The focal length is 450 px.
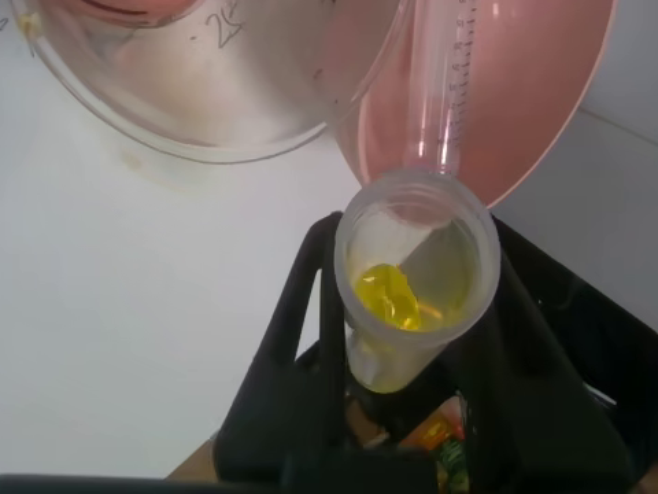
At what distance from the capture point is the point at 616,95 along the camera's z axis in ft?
1.094

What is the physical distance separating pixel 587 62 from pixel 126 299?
0.273 meters

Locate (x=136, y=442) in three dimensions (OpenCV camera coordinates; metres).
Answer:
(-0.137, 0.139, 0.323)

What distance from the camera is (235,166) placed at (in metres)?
0.232

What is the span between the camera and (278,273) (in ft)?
0.979

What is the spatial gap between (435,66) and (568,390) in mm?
186

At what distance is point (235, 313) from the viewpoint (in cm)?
29.8

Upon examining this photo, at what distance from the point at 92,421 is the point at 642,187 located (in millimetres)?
479

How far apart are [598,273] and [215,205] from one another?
57.6 centimetres

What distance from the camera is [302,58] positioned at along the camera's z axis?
0.707 ft

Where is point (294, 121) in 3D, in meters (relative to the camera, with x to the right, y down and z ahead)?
(-0.018, -0.065, 0.234)

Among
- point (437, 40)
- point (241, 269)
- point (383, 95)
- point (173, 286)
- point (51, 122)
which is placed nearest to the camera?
point (51, 122)

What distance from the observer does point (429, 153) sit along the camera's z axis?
0.242m

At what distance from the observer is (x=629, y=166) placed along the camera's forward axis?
38.4cm

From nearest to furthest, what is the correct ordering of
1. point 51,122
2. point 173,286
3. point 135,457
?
point 51,122 → point 173,286 → point 135,457

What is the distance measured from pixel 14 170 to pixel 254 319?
0.557 feet

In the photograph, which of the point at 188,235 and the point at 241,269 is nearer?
the point at 188,235

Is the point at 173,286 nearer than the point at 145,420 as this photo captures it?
Yes

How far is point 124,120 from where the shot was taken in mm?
190

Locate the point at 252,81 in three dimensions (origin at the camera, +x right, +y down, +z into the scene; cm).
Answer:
(-3.5, -7.6, 20.9)

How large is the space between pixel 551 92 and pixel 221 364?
0.900ft

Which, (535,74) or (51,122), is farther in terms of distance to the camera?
(535,74)

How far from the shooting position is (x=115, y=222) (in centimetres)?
21.5
